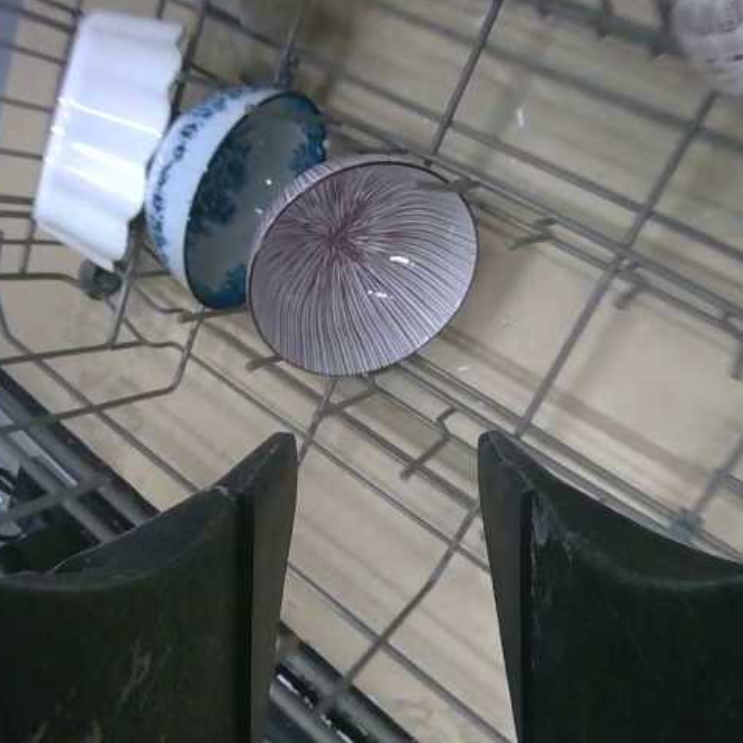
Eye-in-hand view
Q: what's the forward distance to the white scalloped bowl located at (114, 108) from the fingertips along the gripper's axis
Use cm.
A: 19
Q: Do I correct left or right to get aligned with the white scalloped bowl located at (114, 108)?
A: left
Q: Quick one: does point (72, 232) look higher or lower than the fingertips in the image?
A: higher
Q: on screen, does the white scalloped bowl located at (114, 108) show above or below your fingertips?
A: above
